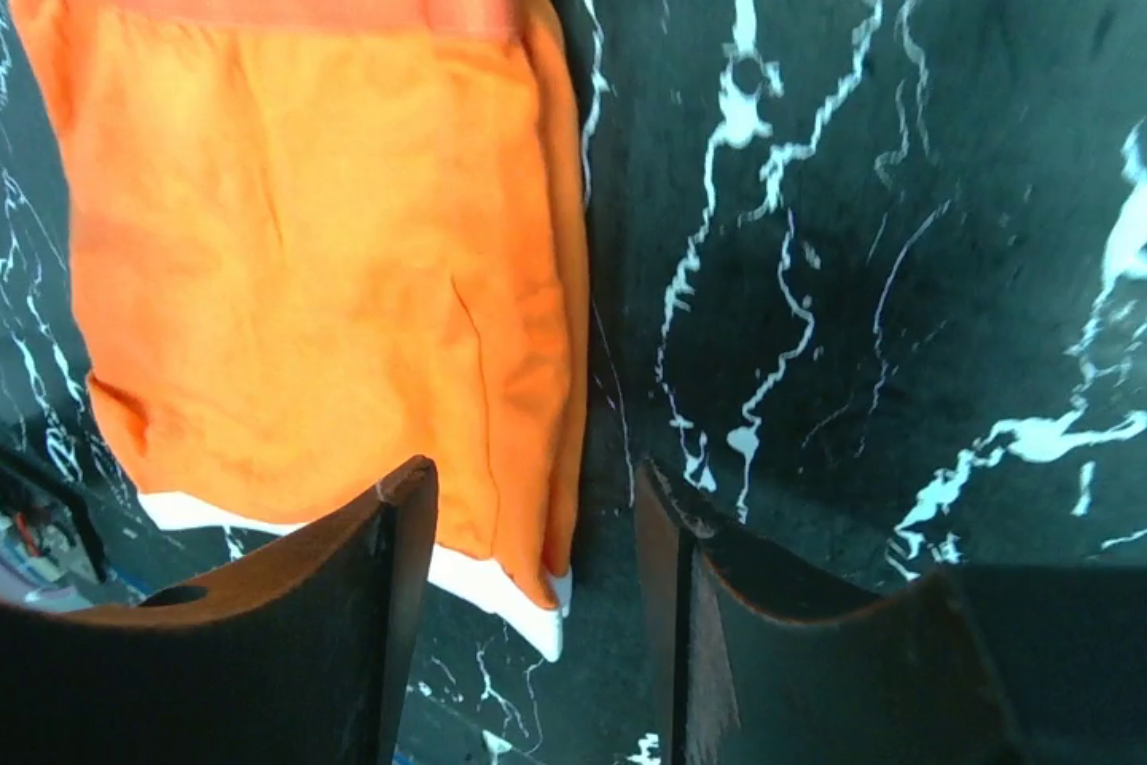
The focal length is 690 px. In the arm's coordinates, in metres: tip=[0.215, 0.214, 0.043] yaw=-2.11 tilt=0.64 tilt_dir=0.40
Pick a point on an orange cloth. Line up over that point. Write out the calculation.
Orange cloth: at (321, 144)
Spot straight below the gripper: (587, 418)
Offset right in the picture ≈ -0.069 m
Offset up in the picture ≈ 0.059 m
Picture right, in the arm's axes = (cos(yaw), sin(yaw)) = (cos(-2.11), sin(-2.11)) = (-0.513, -0.858)
Picture up, in the arm's axes = (-sin(yaw), cos(yaw)) = (0.858, -0.513)
Move = offset right × picture right + offset up × picture up = -0.069 × (-0.513, -0.858) + 0.059 × (0.858, -0.513) = (0.086, 0.029) m
Goal = tip + move = (0.215, 0.214) + (0.086, 0.029) = (0.301, 0.243) m
Length of the move = √(0.086² + 0.029²) = 0.091 m
Lined up to begin with (within 0.02 m)? 0.091 ≥ 0.02, so no
